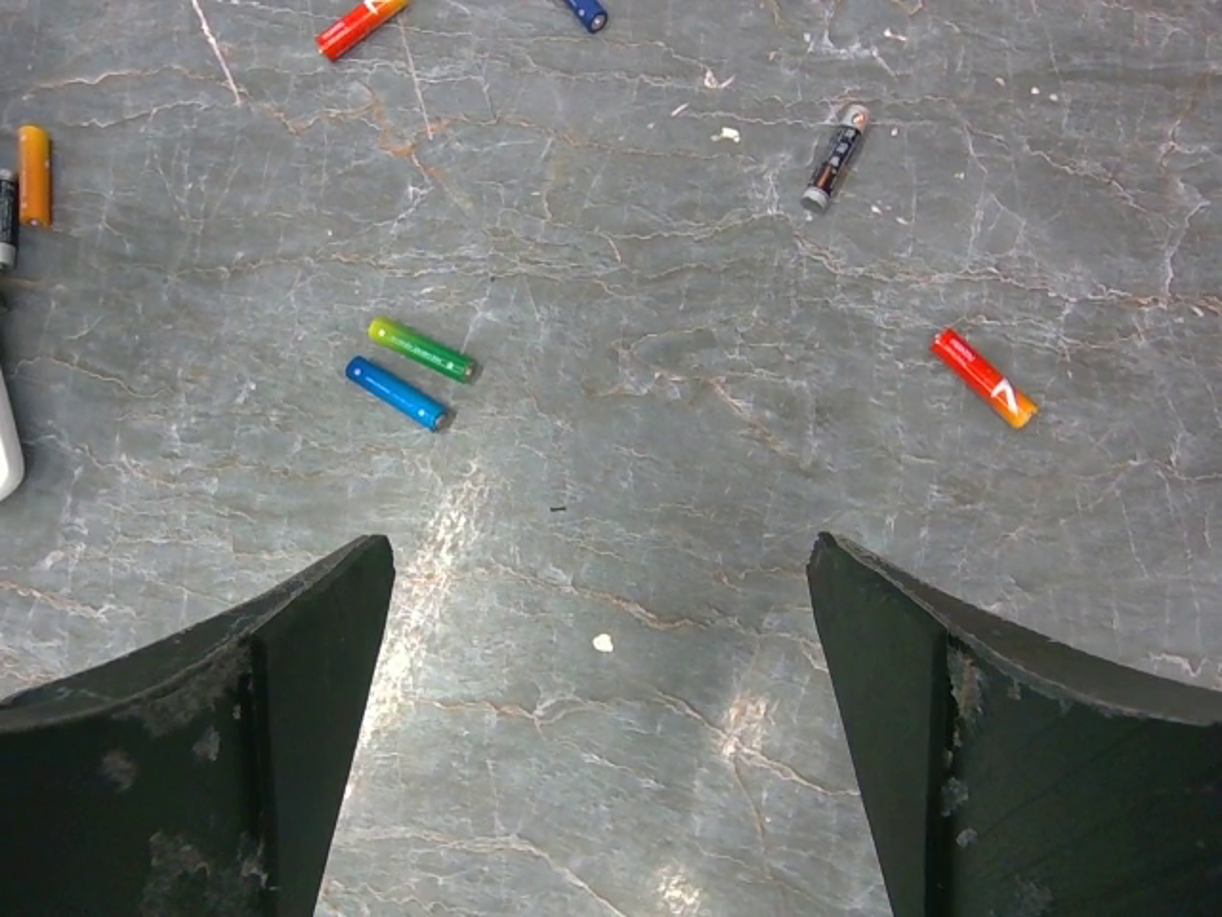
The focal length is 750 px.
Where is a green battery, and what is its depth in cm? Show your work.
Position in the image: (388, 333)
Edge pixels: (370, 324), (476, 374)
Size in the image = √((476 - 370)² + (374 - 324)²) = 117 px
Physical size ≈ 4.6 cm
Depth = focal length × physical size / size in the image = 750 × 4.6 / 117 = 29.5 cm
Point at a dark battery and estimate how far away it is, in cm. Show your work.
Position in the image: (846, 142)
Edge pixels: (812, 209), (863, 108)
Size in the image = √((863 - 812)² + (209 - 108)²) = 113 px
Physical size ≈ 4.1 cm
Depth = focal length × physical size / size in the image = 750 × 4.1 / 113 = 27.2 cm
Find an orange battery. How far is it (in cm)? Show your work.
Position in the image: (951, 348)
Edge pixels: (938, 335), (1028, 420)
Size in the image = √((1028 - 938)² + (420 - 335)²) = 124 px
Physical size ≈ 4.3 cm
Depth = focal length × physical size / size in the image = 750 × 4.3 / 124 = 26.0 cm
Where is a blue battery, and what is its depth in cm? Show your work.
Position in the image: (367, 373)
Edge pixels: (351, 364), (448, 424)
Size in the image = √((448 - 351)² + (424 - 364)²) = 114 px
Physical size ≈ 4.4 cm
Depth = focal length × physical size / size in the image = 750 × 4.4 / 114 = 28.9 cm
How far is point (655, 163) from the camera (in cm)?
29.6
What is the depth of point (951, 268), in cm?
27.8
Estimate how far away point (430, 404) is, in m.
0.281
